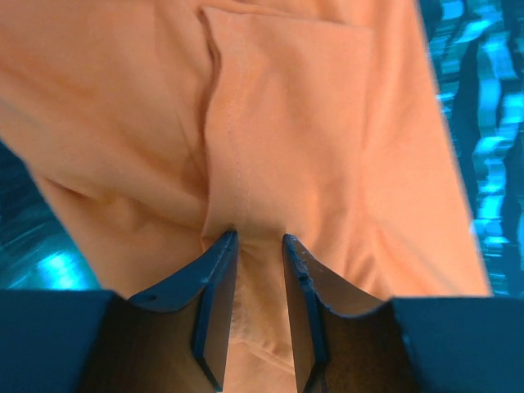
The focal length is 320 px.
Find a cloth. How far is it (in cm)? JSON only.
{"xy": [169, 123], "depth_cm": 13.4}
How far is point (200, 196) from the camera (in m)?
0.141
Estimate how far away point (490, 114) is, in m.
0.210
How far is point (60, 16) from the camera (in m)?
0.121
